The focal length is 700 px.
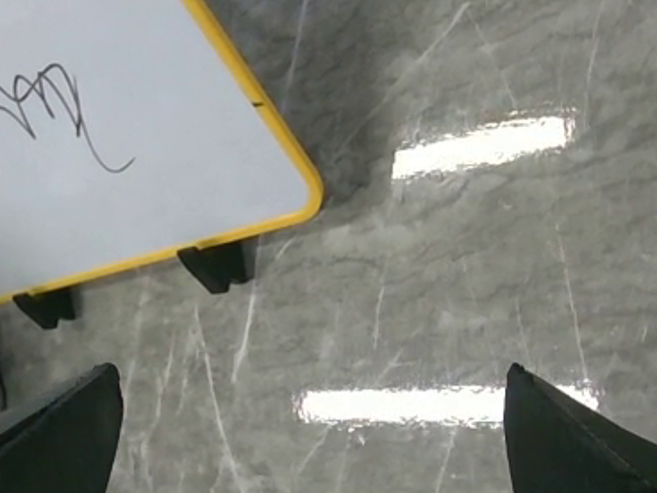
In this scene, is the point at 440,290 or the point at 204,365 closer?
the point at 440,290

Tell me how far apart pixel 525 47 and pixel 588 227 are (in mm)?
78

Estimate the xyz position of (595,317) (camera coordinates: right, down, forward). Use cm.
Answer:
(10.8, 2.9, 28.1)

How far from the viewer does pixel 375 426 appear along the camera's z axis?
0.339 metres

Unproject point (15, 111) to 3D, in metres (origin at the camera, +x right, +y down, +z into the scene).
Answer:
(-0.147, -0.063, 0.334)

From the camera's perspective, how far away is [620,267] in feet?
0.901

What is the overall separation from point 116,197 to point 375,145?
5.20 inches

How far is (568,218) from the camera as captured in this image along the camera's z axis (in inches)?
11.22

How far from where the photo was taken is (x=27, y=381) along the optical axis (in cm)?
49.3

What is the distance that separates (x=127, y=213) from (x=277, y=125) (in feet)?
0.360

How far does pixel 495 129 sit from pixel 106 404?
214 millimetres

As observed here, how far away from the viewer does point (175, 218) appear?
0.354 meters

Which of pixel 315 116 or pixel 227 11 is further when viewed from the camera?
pixel 227 11

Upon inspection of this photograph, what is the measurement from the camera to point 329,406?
1.157ft

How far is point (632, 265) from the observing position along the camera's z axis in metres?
0.272

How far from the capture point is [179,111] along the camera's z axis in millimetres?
306

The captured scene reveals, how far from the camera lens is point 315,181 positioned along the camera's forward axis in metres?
0.313

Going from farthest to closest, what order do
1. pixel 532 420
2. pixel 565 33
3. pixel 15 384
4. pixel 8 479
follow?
pixel 15 384, pixel 565 33, pixel 532 420, pixel 8 479

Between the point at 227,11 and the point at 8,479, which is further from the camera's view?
the point at 227,11

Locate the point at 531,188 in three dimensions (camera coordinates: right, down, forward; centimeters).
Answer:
(8.4, -2.4, 29.3)

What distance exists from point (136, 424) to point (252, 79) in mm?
247

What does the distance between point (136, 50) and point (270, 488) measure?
0.765 ft

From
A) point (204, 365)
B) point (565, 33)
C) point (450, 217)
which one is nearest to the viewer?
point (565, 33)
